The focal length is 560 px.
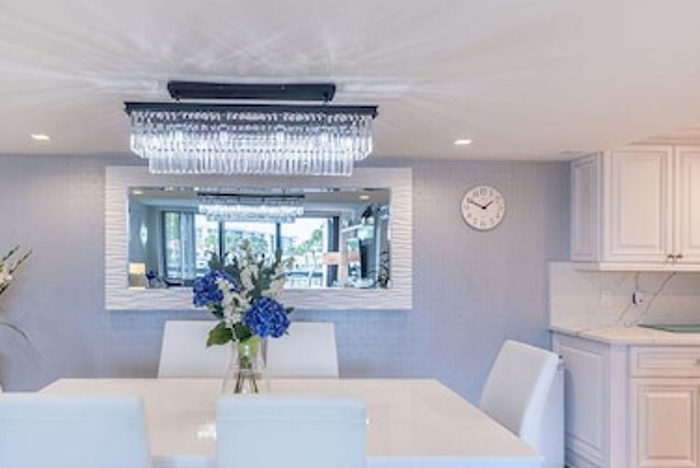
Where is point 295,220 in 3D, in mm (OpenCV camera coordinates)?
(-398, -87, 3917)

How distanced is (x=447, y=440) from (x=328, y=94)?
1.43m

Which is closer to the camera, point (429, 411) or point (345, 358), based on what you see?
point (429, 411)

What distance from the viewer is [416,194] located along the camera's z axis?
418cm

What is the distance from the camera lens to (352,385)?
9.20 feet

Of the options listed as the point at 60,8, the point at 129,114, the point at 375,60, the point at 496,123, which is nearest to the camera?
the point at 60,8

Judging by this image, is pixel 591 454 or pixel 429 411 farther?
pixel 591 454

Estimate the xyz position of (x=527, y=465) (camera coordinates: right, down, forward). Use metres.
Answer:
(0.54, 0.73, 1.83)

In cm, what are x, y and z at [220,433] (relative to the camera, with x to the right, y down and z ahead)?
(-35, 54, 145)

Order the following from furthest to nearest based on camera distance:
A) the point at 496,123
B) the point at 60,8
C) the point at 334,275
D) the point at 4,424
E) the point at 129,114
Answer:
1. the point at 334,275
2. the point at 496,123
3. the point at 129,114
4. the point at 60,8
5. the point at 4,424

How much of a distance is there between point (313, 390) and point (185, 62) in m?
1.56

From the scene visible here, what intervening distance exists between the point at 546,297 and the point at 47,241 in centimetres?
358

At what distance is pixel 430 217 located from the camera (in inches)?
165

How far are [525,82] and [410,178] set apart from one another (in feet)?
5.43

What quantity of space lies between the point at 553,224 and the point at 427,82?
2.28 meters

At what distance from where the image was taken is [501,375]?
8.98 feet

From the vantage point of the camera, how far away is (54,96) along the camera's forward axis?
2.41m

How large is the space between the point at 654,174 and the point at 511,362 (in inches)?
81.3

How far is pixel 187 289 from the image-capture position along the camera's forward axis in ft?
12.4

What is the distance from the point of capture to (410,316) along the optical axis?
13.5 ft

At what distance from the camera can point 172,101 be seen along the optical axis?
2.51 metres

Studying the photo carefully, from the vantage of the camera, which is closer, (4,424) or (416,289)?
(4,424)

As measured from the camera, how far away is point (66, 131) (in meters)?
3.05
